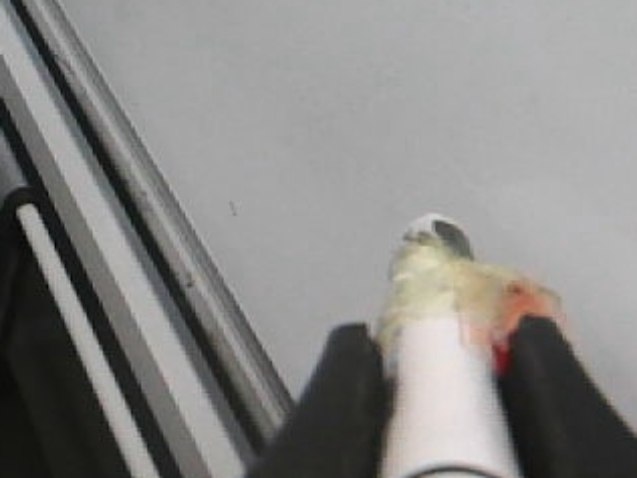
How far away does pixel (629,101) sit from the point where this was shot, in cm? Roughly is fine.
22
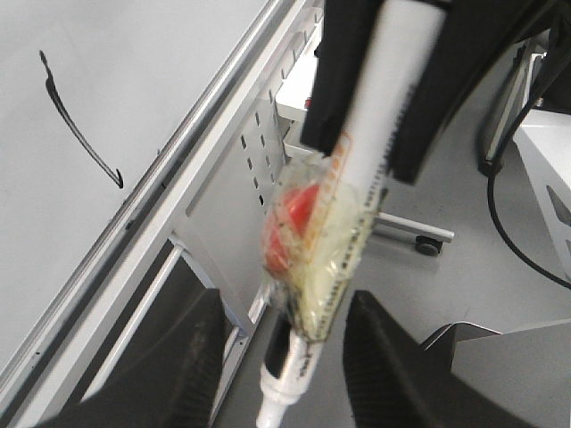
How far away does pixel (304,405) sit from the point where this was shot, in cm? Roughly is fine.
97
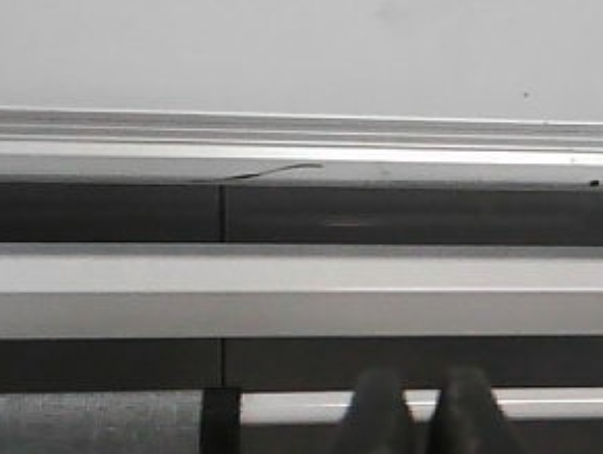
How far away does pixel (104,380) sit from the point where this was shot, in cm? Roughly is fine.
32
